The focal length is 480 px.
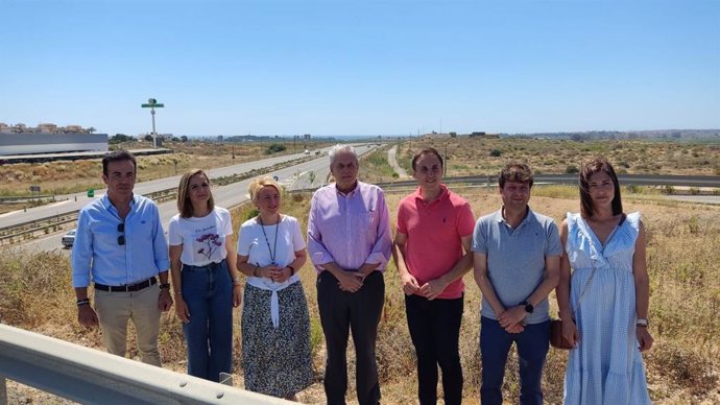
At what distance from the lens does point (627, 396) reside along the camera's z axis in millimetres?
2875

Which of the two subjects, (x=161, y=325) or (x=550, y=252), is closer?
(x=550, y=252)

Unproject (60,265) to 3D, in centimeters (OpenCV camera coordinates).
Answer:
(-464, 98, 748)

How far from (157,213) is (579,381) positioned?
3264 mm

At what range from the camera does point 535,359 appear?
3133mm

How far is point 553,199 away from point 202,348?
20.2 meters

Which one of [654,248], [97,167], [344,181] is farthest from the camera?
[97,167]

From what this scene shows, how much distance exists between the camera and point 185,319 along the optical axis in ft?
11.9

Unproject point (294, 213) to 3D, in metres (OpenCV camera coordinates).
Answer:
(-3.23, 0.54, 23.95)

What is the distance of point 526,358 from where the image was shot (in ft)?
10.4

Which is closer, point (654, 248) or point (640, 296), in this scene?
point (640, 296)

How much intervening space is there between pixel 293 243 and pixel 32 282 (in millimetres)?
4642

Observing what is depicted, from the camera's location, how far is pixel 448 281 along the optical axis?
3.35 m

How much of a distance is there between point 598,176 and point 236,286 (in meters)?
2.76

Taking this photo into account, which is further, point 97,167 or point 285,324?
point 97,167

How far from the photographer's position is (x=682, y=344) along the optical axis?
4.25 meters

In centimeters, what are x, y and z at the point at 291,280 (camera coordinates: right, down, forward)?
(-51, 58, 362)

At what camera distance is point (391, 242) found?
3643 mm

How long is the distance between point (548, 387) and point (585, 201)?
162 cm

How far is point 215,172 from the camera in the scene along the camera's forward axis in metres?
63.8

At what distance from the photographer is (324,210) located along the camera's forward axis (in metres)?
3.55

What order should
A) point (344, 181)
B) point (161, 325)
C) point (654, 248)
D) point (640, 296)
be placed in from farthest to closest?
1. point (654, 248)
2. point (161, 325)
3. point (344, 181)
4. point (640, 296)

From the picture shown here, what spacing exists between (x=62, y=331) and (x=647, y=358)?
5836 mm
